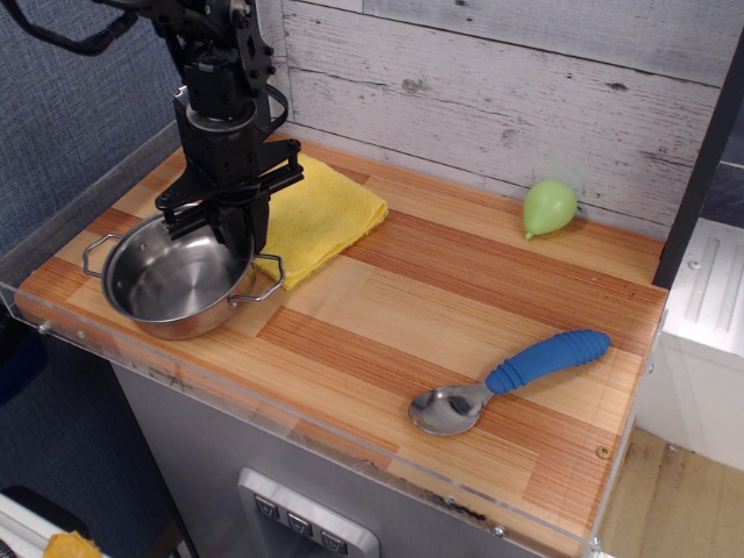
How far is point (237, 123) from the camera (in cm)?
40.0
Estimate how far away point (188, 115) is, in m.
0.404
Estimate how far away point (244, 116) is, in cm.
40.5
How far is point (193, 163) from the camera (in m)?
0.445
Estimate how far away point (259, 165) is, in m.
0.447
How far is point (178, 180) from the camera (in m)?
0.434
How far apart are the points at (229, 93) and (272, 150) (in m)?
0.075
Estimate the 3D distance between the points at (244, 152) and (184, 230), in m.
0.062
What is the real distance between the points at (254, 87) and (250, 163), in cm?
5.5
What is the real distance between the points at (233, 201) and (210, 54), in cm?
9.9
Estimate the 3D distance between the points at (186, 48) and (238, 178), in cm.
8.1
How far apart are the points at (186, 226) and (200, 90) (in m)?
0.088
